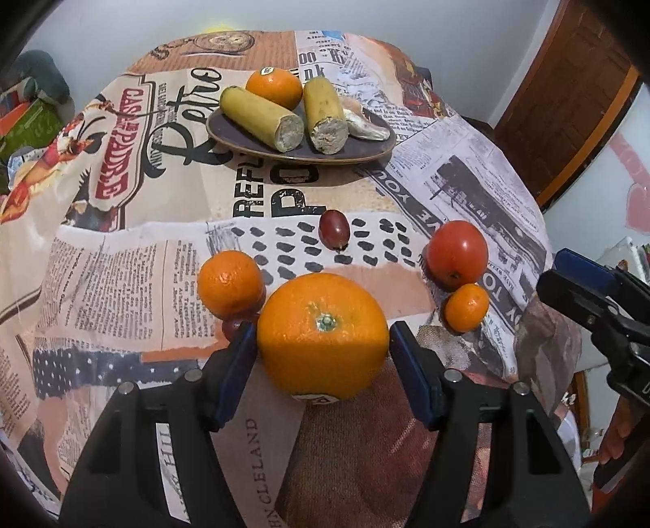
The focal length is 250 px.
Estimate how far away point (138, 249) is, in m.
0.144
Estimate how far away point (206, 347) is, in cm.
12.5
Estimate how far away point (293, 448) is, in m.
0.098
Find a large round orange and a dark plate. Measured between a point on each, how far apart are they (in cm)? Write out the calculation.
Large round orange: at (321, 329), depth ≈ 9.6 cm
Dark plate: at (357, 151), depth ≈ 21.8 cm
Offset across the image ≈ 13.4 cm
Depth offset = 21.8 − 9.6 = 12.2 cm
Distance = √(offset across the image² + depth offset²) = √(13.4² + 12.2²) = 18.1 cm
